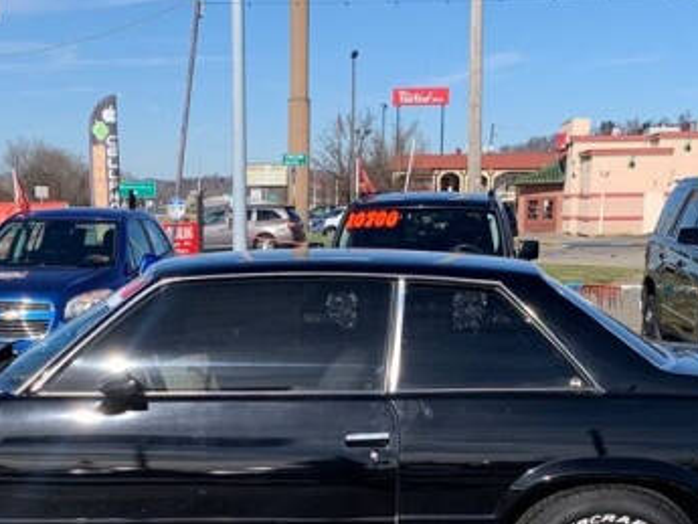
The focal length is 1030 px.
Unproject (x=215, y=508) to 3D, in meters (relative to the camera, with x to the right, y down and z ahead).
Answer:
(-0.48, 0.89, 3.64)

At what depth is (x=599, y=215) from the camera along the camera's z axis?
54783 millimetres

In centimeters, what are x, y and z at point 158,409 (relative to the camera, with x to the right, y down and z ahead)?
(-69, 54, 368)

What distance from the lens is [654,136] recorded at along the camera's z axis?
182 feet

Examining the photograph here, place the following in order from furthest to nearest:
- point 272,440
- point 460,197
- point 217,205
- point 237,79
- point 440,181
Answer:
point 440,181, point 217,205, point 237,79, point 460,197, point 272,440

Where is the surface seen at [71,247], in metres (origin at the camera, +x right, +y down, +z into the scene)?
(-2.83, -0.14, 10.49)

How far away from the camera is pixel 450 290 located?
394 centimetres

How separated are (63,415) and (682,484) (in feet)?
7.35

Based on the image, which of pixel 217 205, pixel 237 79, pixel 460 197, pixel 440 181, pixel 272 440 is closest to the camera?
pixel 272 440

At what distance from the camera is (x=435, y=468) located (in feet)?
12.0

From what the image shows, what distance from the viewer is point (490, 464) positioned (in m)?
3.65

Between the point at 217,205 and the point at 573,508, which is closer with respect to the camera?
the point at 573,508

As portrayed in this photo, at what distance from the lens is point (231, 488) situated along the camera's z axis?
3636 millimetres

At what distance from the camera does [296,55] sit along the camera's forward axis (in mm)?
20189

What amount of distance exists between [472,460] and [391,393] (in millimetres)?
378

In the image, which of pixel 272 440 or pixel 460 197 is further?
pixel 460 197

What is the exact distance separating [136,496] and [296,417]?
0.64 meters

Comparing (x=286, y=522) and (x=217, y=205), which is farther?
(x=217, y=205)

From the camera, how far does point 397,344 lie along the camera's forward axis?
3.84 metres

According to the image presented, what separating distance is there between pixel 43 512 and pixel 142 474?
39 centimetres

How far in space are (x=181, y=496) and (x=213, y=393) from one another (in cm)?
39

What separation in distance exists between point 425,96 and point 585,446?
176 ft

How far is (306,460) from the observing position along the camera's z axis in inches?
143
